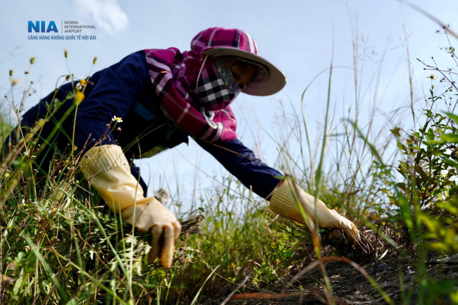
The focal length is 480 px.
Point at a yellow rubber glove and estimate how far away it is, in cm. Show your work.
Position in the image: (130, 199)
Opposite edges: (90, 149), (173, 251)
Apparent span = sqrt((173 - 90)**2 + (251 - 149)**2) = 132 px
Actual span ~ 30.6 cm
Depth = focal length * actual span / apparent span = 480 * 30.6 / 132 = 111.3 cm
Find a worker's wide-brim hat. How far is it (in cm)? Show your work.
Position in the image: (243, 52)
Opposite edges: (202, 30), (282, 87)
Apparent span = sqrt((282 - 202)**2 + (87 - 30)**2) = 98 px
Actual span ~ 30.0 cm
Depth = focal length * actual span / apparent span = 480 * 30.0 / 98 = 146.9 cm
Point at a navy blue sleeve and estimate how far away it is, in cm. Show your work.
Position in the image: (110, 100)
Opposite edges: (78, 147), (143, 55)
Apparent span = sqrt((143 - 78)**2 + (147 - 55)**2) = 113 px
Actual span ~ 30.8 cm
Depth = focal length * actual span / apparent span = 480 * 30.8 / 113 = 130.8 cm
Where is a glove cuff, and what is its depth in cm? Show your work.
Position in the image: (112, 177)
Opposite edges: (90, 149), (132, 204)
Apparent span = sqrt((132 - 90)**2 + (204 - 149)**2) = 69 px
Actual span ~ 16.5 cm
Depth = focal length * actual span / apparent span = 480 * 16.5 / 69 = 114.8 cm
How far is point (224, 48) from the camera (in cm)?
139.9
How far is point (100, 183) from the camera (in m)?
1.142
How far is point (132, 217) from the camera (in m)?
1.100
